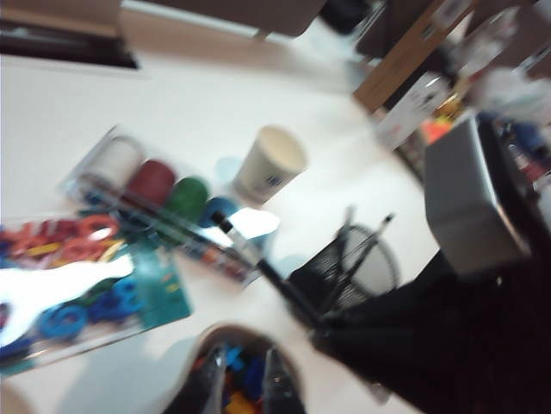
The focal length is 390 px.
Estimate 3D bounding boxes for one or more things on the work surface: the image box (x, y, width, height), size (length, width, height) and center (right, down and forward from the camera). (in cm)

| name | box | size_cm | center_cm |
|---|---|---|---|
| plastic paint jar package | [62, 126, 217, 160] | [20.6, 12.3, 4.2] | [-9.7, -0.9, 43.2] |

